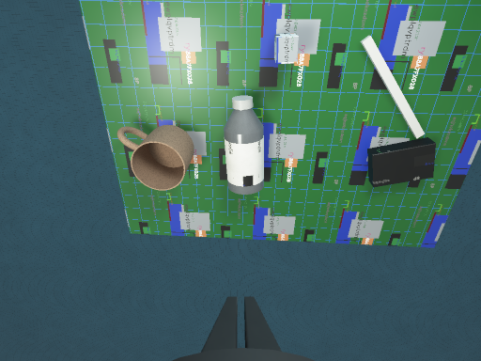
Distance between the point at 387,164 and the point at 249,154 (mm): 222 mm
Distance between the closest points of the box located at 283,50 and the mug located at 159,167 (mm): 180 mm
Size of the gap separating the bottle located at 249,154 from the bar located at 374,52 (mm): 165 mm
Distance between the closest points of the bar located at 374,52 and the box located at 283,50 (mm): 93 mm
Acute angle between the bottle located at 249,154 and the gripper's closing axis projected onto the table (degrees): 88 deg
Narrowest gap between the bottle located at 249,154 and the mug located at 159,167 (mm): 56 mm
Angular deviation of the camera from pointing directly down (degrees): 30 deg
